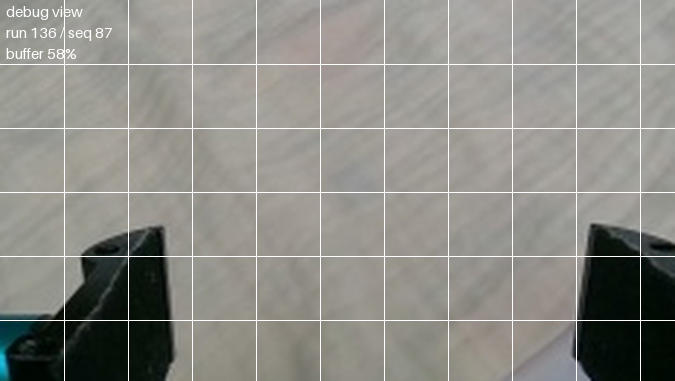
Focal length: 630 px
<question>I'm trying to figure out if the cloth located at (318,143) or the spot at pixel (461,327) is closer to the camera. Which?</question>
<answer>spot at pixel (461,327)</answer>
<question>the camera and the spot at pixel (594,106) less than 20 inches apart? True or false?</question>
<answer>True.</answer>
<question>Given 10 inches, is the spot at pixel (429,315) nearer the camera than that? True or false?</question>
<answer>True.</answer>
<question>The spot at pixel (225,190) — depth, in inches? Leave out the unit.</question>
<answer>7.8</answer>
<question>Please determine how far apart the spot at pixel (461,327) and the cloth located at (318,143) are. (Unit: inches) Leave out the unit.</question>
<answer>3.0</answer>
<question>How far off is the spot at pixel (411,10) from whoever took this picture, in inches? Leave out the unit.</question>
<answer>9.6</answer>
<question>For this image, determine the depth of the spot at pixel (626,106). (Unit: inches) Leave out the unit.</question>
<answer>8.0</answer>
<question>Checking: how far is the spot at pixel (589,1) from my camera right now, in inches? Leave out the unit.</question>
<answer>9.3</answer>
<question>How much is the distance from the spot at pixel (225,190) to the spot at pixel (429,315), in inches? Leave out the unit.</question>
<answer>3.0</answer>
